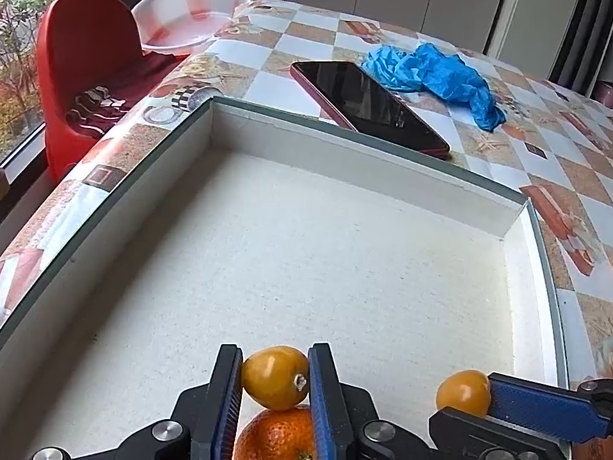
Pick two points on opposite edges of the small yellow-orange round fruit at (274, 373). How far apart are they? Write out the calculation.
Physical size ≈ 1.9 cm
Edges: (274, 345), (276, 411)
Size in the image = √((276 - 274)² + (411 - 345)²) = 66 px
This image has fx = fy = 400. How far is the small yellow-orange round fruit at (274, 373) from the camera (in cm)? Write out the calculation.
Depth = focal length · physical size / size in the image = 400 · 1.9 / 66 = 11.5 cm
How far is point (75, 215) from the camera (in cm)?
19.3
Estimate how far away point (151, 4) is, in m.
1.021
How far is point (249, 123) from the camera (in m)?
0.230
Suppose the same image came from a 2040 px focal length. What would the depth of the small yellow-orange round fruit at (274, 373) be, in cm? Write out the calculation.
Depth = focal length · physical size / size in the image = 2040 · 1.9 / 66 = 58.7 cm
